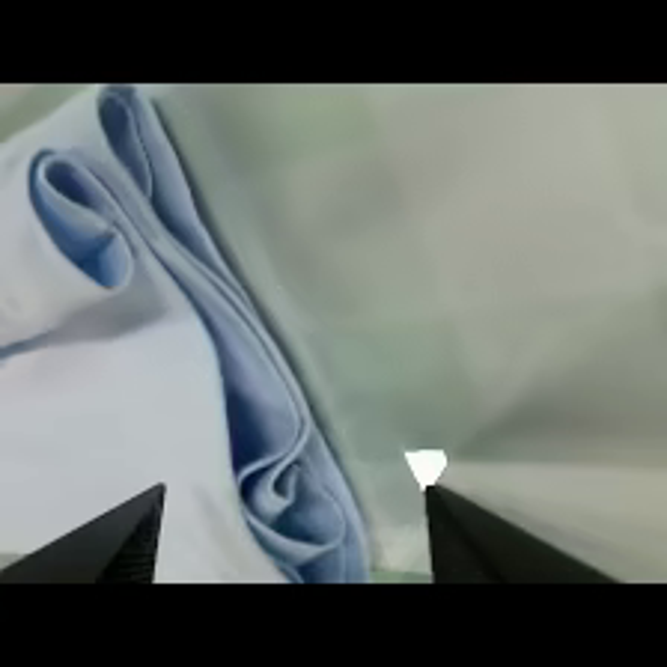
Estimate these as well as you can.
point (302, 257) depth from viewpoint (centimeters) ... 17.3
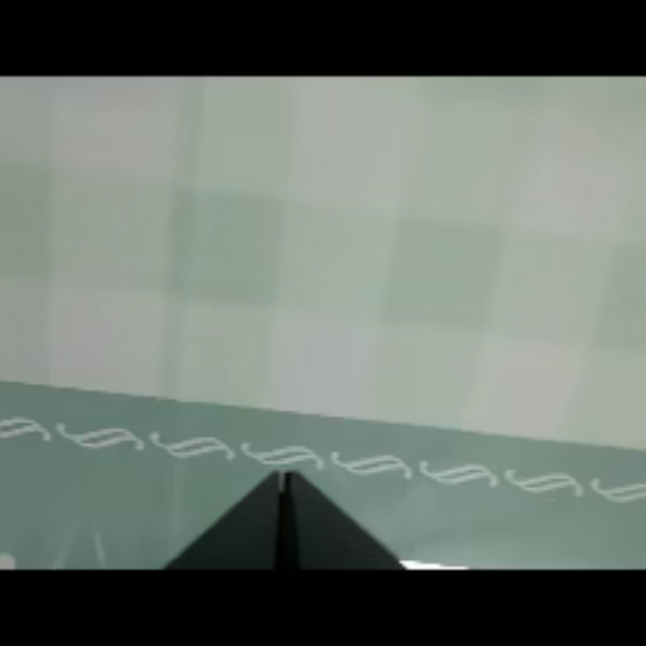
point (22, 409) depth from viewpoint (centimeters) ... 25.6
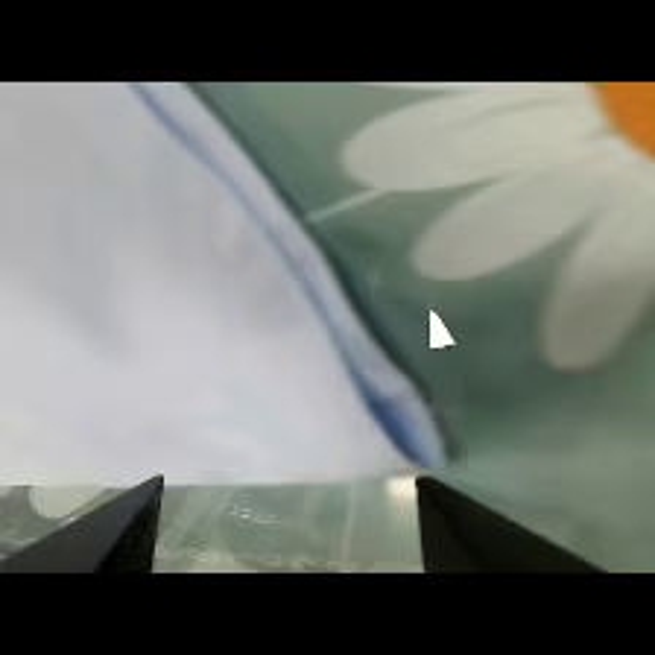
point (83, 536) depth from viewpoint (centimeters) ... 14.9
